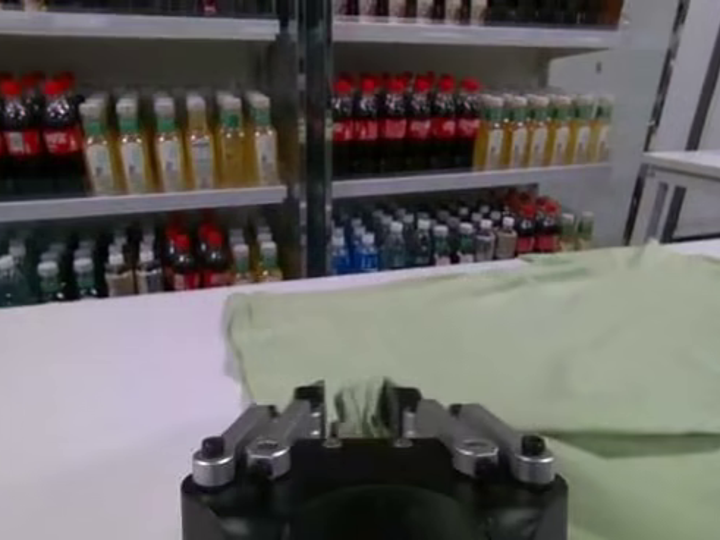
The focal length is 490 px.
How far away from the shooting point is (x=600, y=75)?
1490 millimetres

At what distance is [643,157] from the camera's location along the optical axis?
1.345 m

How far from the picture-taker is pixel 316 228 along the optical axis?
113.2 centimetres

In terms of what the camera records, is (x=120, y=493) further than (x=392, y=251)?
No

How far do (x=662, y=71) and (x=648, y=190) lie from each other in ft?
1.009

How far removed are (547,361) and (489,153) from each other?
3.495 ft

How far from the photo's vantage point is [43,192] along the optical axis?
0.986 metres

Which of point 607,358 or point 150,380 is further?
point 607,358

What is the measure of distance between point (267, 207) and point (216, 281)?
286 millimetres

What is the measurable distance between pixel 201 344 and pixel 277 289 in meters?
0.109

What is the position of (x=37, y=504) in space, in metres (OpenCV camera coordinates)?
(-0.160, 0.116, 0.225)

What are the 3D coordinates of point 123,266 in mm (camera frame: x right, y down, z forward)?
(-552, -9, 1092)

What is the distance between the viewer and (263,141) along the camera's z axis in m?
1.115

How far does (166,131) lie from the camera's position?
103.9 cm

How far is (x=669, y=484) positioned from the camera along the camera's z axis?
0.839 feet

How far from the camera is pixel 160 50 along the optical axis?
1210 mm

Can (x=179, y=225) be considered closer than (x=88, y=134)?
No

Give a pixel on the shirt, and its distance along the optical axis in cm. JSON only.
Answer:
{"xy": [562, 352], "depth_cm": 37.7}
